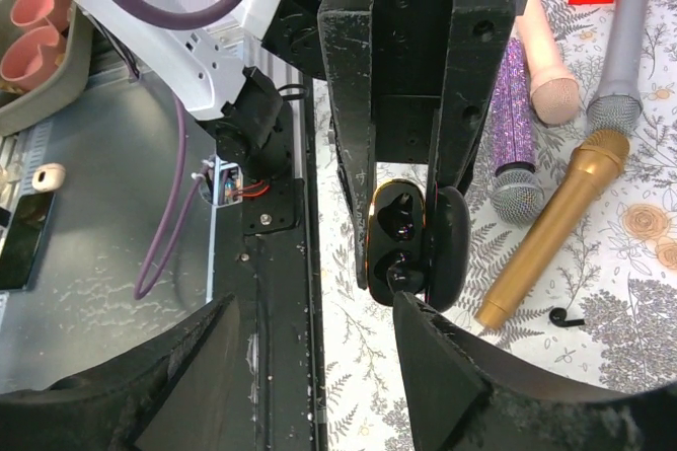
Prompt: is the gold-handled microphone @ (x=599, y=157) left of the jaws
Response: no

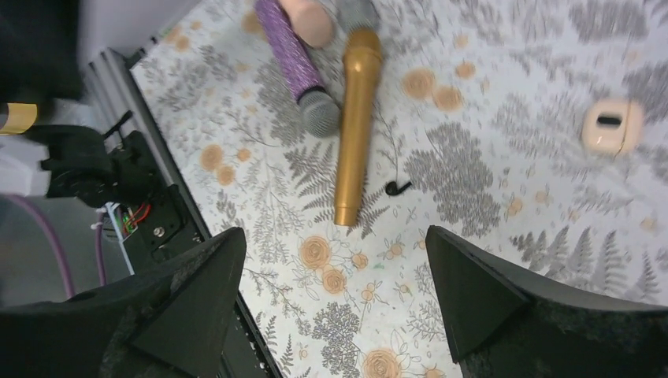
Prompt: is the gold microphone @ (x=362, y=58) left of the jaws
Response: no

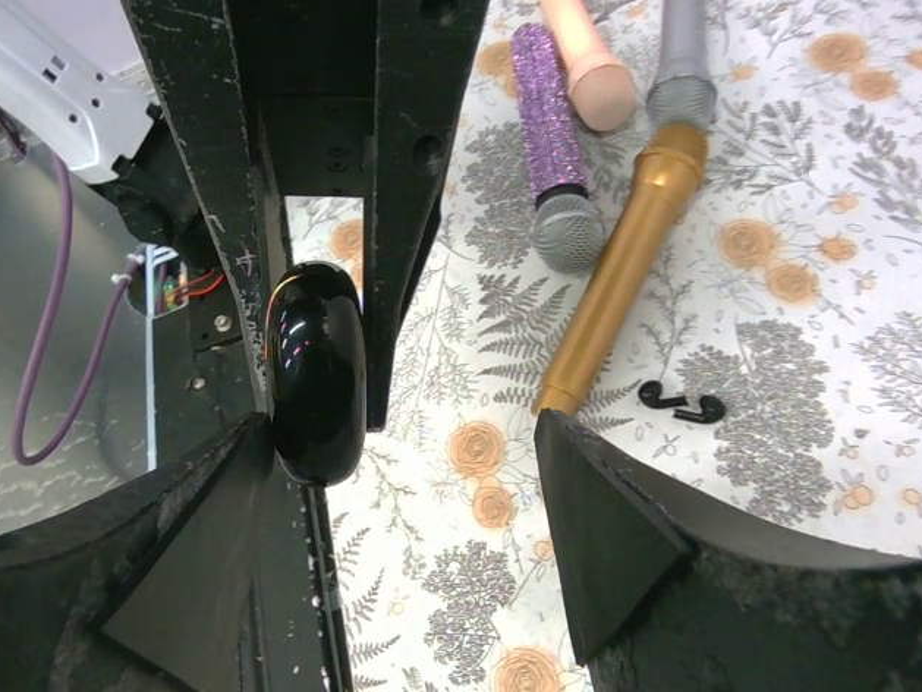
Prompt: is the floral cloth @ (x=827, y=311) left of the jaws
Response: no

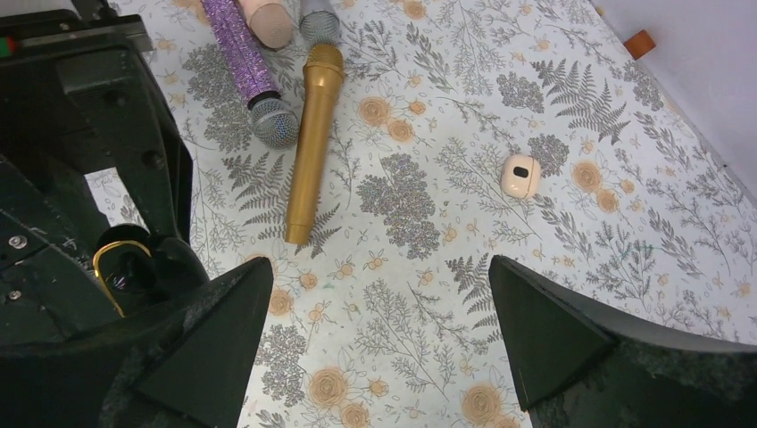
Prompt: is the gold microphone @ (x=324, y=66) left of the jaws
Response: yes

